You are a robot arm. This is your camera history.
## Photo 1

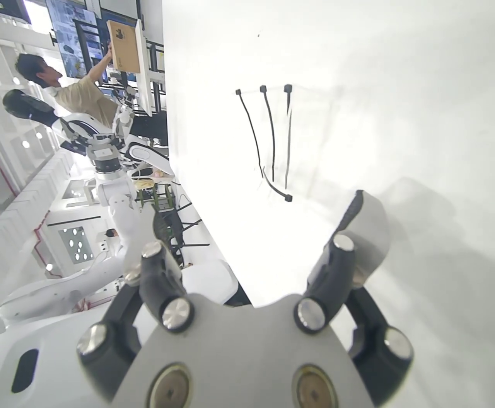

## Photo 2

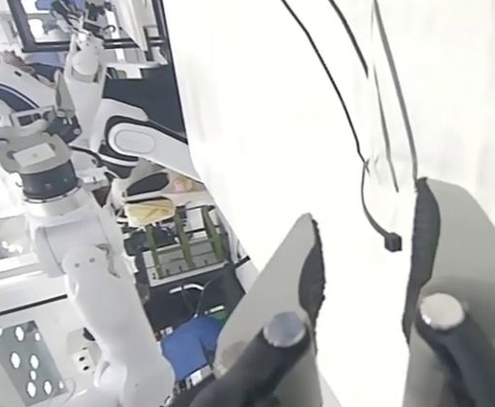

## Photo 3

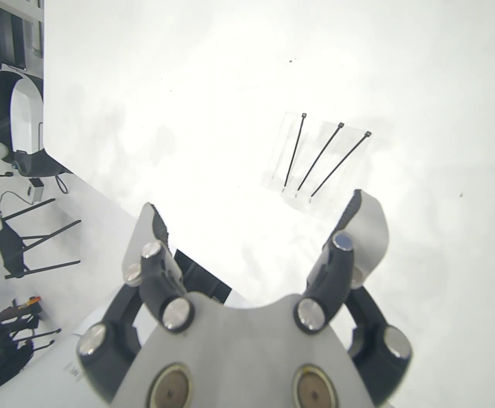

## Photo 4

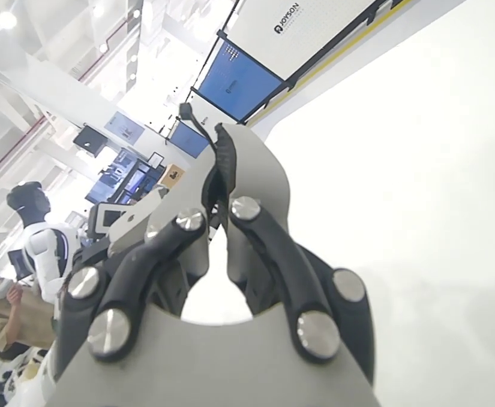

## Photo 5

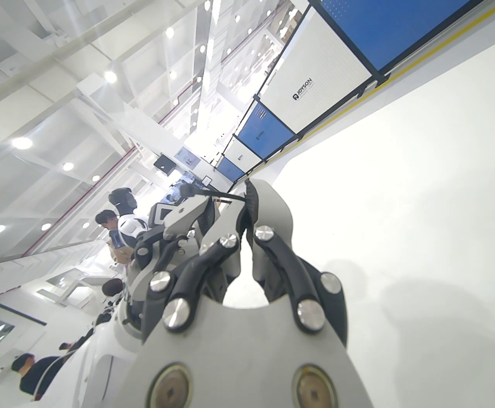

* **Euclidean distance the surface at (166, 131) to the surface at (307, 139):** 415 centimeters
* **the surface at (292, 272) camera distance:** 8 centimeters
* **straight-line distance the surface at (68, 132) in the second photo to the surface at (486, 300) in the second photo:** 62 centimeters
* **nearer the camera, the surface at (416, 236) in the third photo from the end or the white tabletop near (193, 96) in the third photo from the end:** the surface at (416, 236) in the third photo from the end
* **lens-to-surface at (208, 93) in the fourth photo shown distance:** 352 centimeters
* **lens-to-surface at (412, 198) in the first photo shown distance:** 11 centimeters
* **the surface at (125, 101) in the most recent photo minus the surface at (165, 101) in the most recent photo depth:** -107 centimeters
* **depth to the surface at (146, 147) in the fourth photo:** 480 centimeters
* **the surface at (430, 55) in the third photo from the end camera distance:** 17 centimeters
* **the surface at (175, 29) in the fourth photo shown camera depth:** 653 centimeters
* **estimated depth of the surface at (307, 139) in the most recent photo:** 254 centimeters
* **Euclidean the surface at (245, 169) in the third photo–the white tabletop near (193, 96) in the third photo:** 15 centimeters
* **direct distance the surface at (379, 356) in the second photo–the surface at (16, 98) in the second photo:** 181 centimeters
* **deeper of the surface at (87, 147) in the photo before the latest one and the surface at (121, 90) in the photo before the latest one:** the surface at (121, 90) in the photo before the latest one
